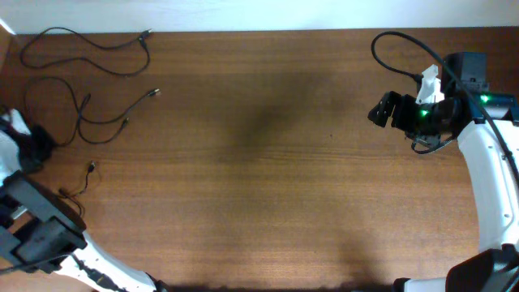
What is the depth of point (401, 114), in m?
0.674
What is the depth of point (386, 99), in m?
0.692
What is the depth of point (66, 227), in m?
0.520
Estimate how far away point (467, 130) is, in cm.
51.1
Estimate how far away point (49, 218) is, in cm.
50.6
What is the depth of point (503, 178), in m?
0.452
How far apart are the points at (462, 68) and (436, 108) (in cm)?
7.7
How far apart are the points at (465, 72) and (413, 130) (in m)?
0.140
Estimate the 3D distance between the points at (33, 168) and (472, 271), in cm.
84.2
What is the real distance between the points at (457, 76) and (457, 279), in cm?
30.9
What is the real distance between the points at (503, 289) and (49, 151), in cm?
84.0
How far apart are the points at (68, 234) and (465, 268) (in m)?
0.526
